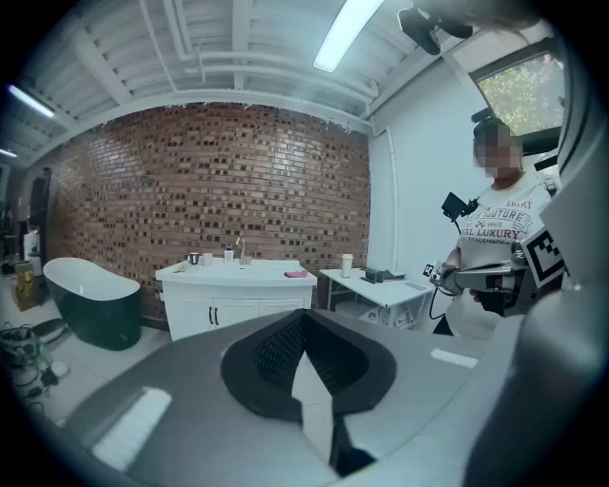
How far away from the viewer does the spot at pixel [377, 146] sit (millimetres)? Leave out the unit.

1495

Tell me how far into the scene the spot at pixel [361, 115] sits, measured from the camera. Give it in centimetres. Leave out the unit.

146.0

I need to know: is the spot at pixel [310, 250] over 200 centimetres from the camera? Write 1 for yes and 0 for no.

0

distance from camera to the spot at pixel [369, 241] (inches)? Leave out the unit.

65.5

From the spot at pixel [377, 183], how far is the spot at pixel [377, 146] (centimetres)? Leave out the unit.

50.2

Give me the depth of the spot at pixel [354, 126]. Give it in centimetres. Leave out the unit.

157.4

